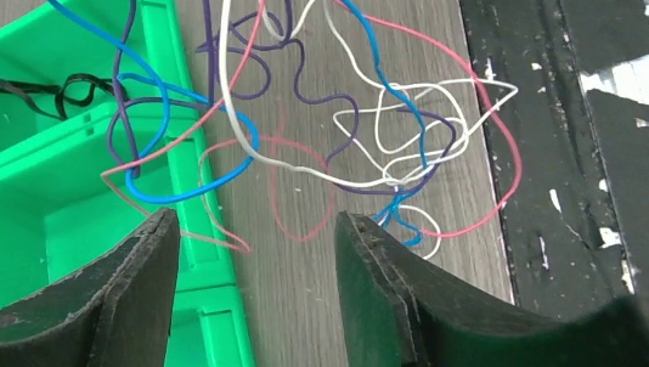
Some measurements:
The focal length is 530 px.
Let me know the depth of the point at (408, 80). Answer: 14.7 inches
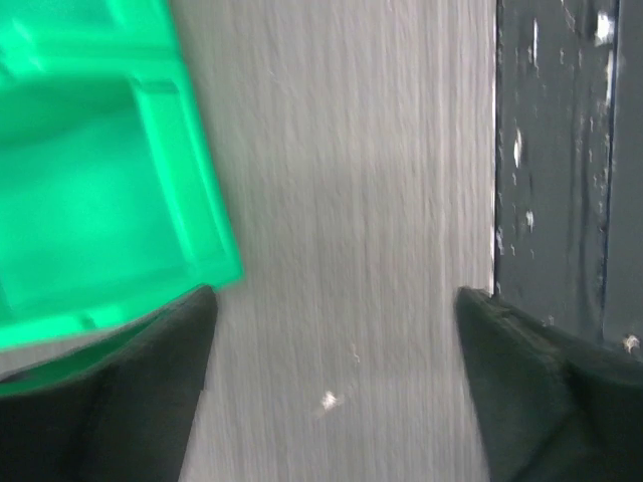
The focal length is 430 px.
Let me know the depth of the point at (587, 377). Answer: 2.7 inches
